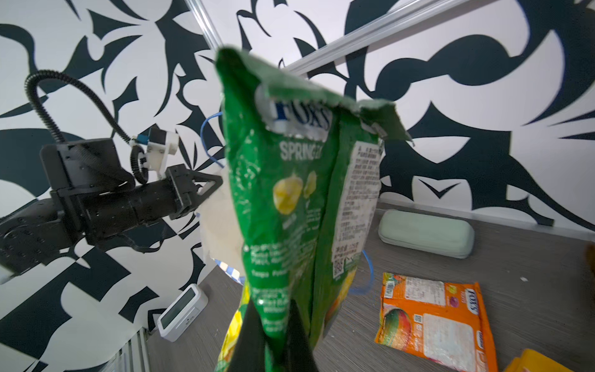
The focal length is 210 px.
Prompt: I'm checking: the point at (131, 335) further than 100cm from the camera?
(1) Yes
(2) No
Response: 2

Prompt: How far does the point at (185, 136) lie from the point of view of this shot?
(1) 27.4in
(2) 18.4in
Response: 1

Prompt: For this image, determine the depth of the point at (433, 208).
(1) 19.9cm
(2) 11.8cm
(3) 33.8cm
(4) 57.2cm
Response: 4

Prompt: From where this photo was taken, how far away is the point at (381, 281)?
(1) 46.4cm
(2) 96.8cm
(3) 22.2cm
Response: 1

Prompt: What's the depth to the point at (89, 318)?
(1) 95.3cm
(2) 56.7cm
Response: 2

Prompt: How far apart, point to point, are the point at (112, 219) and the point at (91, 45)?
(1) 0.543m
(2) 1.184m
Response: 1

